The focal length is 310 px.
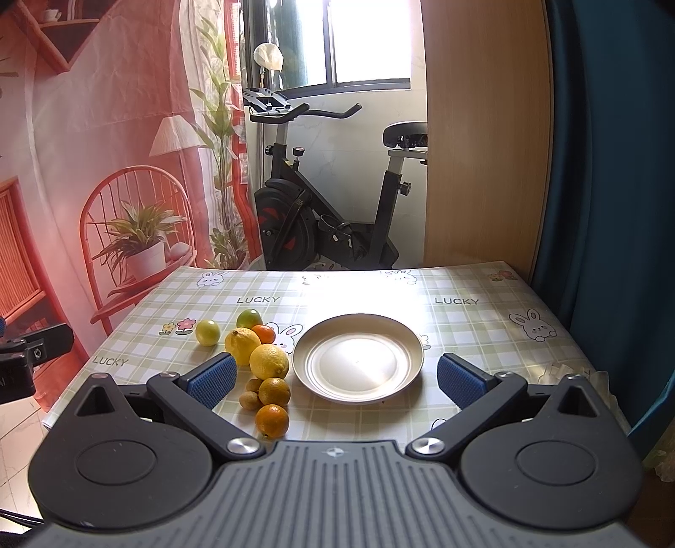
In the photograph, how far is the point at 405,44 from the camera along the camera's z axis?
1.225 m

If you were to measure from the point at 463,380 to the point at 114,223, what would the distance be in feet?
3.003

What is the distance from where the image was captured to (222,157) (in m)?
1.151

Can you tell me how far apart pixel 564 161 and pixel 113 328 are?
124.2 centimetres

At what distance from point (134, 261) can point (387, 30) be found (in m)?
1.550

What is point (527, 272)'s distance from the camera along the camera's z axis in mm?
715

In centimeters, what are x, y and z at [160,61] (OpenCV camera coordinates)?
(-56.2, -70.0, 72.1)

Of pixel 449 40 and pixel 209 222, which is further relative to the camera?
pixel 209 222

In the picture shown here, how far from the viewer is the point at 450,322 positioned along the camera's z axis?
542mm

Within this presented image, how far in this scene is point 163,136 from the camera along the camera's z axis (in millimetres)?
808

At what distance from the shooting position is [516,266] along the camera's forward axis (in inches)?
28.61

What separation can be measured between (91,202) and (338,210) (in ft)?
4.183

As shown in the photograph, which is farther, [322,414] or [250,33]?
[250,33]

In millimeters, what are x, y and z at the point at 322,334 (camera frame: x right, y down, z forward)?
(-19, 94, 522)

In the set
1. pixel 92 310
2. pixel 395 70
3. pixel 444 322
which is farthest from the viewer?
pixel 395 70

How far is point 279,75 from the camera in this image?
1.638 metres

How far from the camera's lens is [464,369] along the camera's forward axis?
0.361 ft

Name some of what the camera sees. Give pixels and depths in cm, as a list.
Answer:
- checked tablecloth [464, 329]: 52.3 cm
- plate [357, 358]: 47.9 cm
